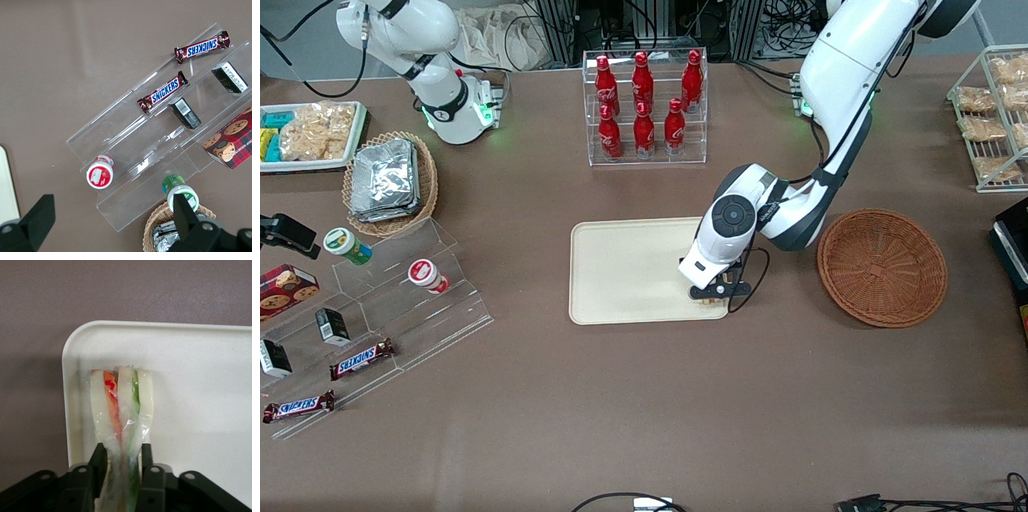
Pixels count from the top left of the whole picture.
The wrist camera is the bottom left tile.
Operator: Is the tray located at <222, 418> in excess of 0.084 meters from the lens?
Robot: Yes.
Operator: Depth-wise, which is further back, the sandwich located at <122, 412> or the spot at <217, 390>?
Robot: The spot at <217, 390> is farther.
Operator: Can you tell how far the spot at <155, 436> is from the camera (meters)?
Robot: Approximately 0.197 meters.
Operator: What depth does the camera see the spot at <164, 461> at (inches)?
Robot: 8.0 inches or so.
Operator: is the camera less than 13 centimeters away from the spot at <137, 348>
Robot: No.
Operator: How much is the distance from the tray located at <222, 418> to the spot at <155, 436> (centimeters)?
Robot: approx 6.8 centimeters
